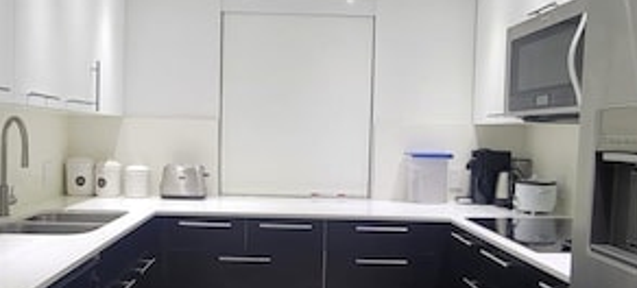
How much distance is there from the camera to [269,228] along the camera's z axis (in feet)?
10.1

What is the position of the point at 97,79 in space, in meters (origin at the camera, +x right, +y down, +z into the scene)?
(-1.10, -0.32, 3.03)

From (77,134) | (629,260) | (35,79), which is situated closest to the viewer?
(629,260)

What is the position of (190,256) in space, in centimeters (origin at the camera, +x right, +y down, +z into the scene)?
(-64, 56, 306)

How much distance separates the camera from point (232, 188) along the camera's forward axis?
3.77 metres

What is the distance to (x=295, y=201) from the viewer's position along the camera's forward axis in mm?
3593

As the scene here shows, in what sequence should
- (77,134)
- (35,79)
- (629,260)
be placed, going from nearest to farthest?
(629,260) → (35,79) → (77,134)

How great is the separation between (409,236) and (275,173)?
1.01 m

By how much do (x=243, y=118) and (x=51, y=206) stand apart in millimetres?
1234

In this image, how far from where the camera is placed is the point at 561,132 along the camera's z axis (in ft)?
10.7

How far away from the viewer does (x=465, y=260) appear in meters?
2.88

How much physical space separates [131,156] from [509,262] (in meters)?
2.24

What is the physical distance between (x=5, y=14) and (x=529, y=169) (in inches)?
111

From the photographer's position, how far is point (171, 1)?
365 centimetres

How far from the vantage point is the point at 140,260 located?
2.75 m

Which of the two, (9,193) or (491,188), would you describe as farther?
(491,188)

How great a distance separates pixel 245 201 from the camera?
3.52 metres

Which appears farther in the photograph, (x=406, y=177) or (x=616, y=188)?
(x=406, y=177)

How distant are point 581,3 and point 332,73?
5.68 ft

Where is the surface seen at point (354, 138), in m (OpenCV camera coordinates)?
(0.21, -0.03, 3.83)

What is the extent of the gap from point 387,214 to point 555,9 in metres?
1.21

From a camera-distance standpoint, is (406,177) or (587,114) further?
(406,177)

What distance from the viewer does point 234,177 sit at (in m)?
3.76
